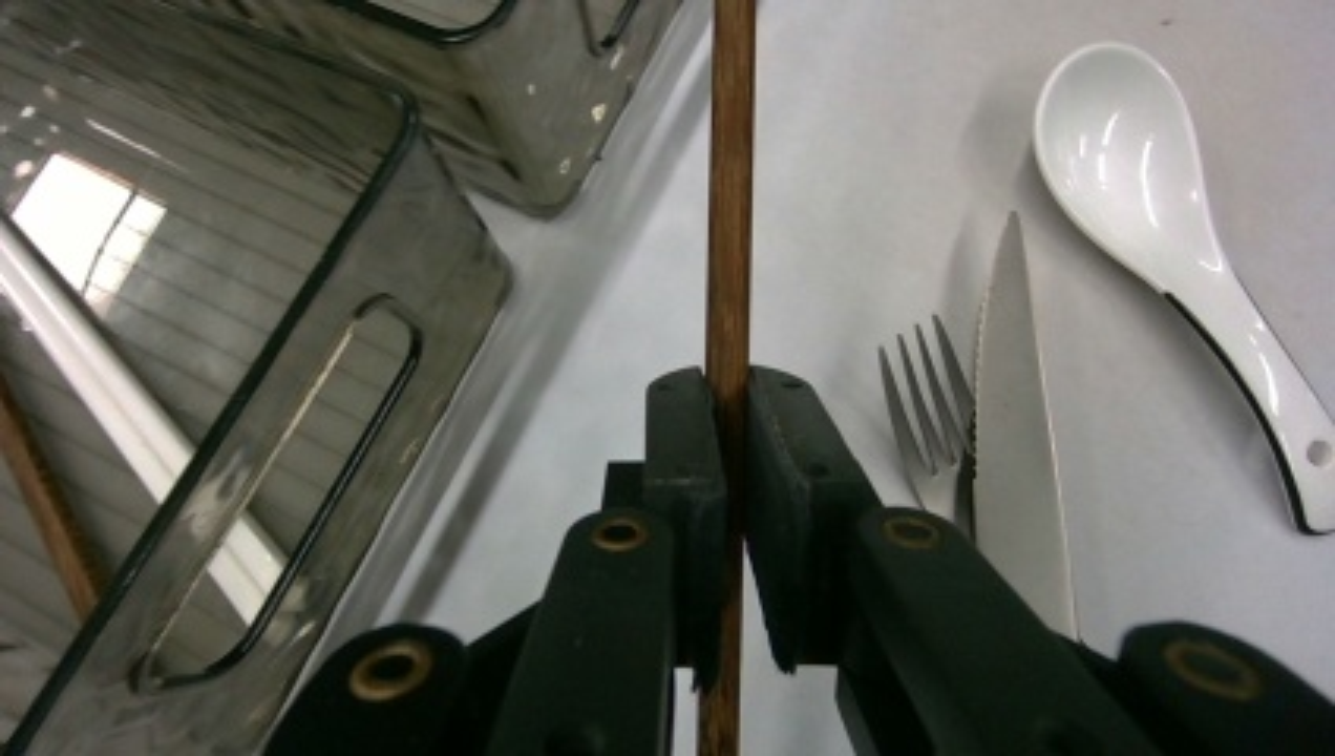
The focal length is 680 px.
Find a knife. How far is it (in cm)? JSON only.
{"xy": [1018, 486], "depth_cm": 17.0}
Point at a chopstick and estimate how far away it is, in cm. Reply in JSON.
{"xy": [735, 39], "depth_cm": 8.6}
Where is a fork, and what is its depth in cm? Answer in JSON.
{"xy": [939, 461], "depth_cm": 17.6}
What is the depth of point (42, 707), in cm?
10.4
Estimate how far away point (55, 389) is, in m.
0.197
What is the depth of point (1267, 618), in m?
0.164
